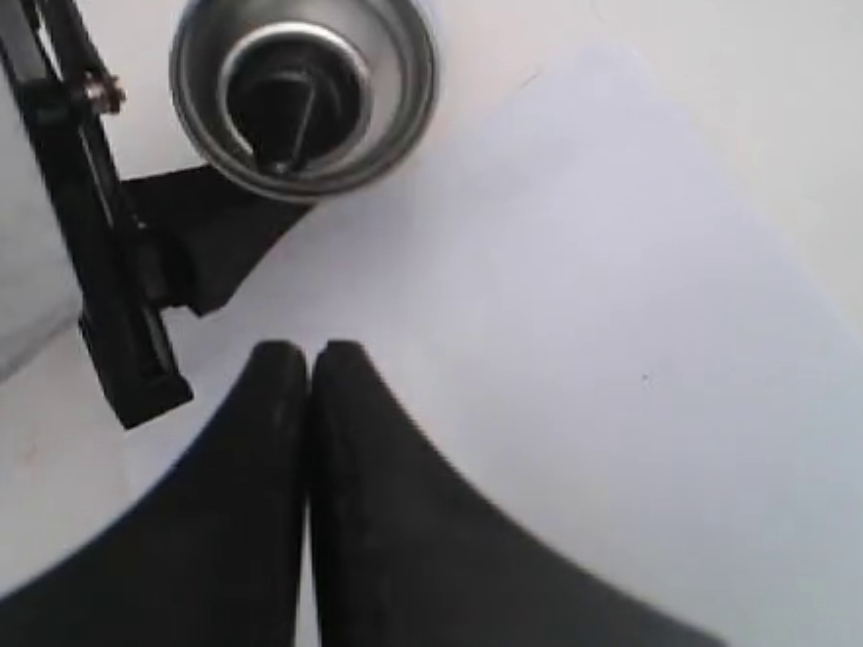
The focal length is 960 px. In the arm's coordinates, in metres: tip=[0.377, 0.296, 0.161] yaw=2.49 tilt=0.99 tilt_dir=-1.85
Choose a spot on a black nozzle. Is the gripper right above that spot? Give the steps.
Black nozzle: pixel (293, 108)
Spot straight below the gripper: (616, 635)
Error right in the image ≈ -0.023 m
Error up in the image ≈ 0.088 m
Image right, in the arm's axes = (cos(yaw), sin(yaw)) = (cos(2.49), sin(2.49)) = (-0.795, 0.606)
Image up, in the arm's axes = (-sin(yaw), cos(yaw)) = (-0.606, -0.795)
Move = error right × image right + error up × image up = -0.023 × (-0.795, 0.606) + 0.088 × (-0.606, -0.795) = (-0.035, -0.084) m
Goal = tip + move = (0.377, 0.296) + (-0.035, -0.084) = (0.342, 0.212) m
Distance to move = √((-0.035)² + (-0.084)²) = 0.091 m
Lined up (within 0.02 m)? 0.091 ≥ 0.02, so no
